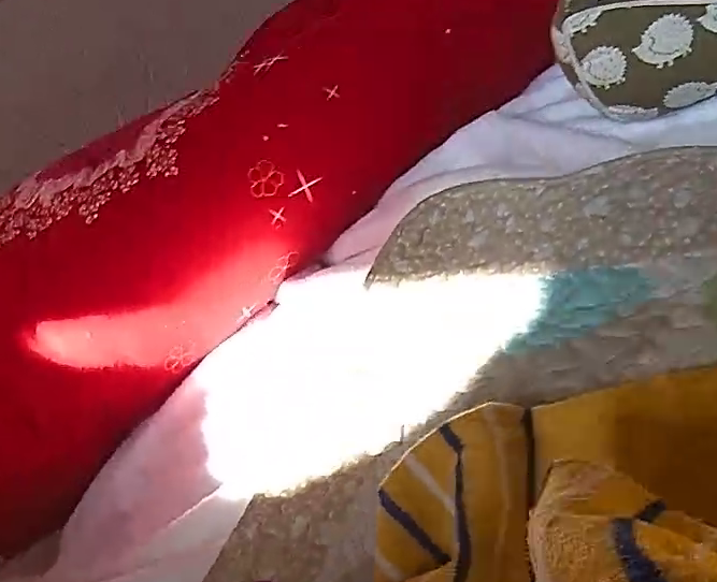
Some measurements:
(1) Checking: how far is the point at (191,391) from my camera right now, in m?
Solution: 0.625 meters
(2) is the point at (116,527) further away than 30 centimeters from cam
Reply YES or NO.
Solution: YES
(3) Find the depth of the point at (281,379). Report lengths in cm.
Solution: 52.3 centimeters
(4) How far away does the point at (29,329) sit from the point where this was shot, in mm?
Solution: 571 millimeters
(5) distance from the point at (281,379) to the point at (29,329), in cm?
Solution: 25.7 centimeters
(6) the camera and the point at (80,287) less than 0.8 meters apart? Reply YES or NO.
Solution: YES
